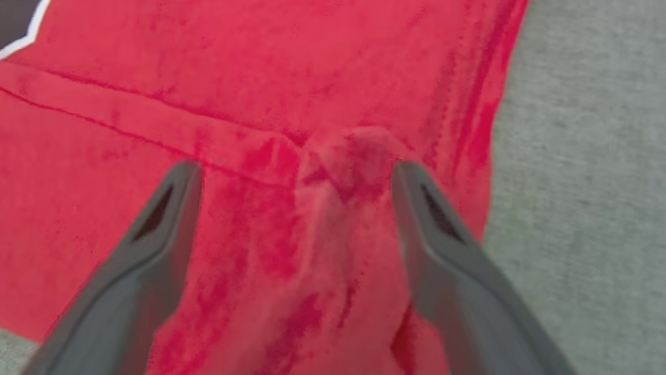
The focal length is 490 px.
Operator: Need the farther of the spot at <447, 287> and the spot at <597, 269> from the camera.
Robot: the spot at <597, 269>
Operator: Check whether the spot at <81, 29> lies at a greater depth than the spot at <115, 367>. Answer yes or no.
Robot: yes
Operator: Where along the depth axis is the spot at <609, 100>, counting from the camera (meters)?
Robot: approx. 0.139 meters
